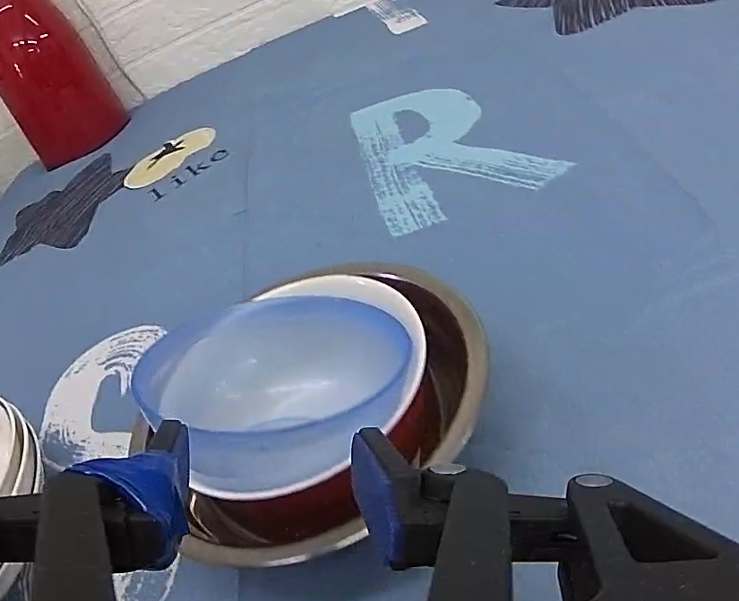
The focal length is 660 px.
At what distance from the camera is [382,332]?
258 millimetres

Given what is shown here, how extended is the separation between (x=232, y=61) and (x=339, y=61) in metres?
0.250

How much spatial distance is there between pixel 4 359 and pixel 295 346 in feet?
0.997

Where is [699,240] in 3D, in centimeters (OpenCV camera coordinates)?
(15.9, -2.7, 29.3)

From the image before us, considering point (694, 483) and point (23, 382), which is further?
point (23, 382)

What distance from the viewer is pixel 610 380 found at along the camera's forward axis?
0.257m

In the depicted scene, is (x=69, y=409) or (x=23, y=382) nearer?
(x=69, y=409)

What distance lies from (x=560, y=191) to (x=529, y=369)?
129 mm

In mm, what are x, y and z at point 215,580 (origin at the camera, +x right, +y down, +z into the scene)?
(-59, 114, 248)

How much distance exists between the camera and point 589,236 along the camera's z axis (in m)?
0.325

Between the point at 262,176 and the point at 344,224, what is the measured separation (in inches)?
5.21

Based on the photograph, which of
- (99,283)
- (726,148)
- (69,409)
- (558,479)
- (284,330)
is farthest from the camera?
(99,283)

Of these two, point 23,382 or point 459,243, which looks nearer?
point 459,243

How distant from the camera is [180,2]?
816 mm

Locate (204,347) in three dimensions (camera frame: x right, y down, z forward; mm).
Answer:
(-68, 20, 271)

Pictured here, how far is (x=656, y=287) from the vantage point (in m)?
0.283

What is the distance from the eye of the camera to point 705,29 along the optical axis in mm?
441

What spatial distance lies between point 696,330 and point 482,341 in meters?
0.099

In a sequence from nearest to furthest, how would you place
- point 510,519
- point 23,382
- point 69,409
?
1. point 510,519
2. point 69,409
3. point 23,382

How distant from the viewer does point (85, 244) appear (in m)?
0.557

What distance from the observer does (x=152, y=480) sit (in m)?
0.104

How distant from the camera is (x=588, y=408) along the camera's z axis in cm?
25.1

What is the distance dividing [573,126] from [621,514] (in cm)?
35.9
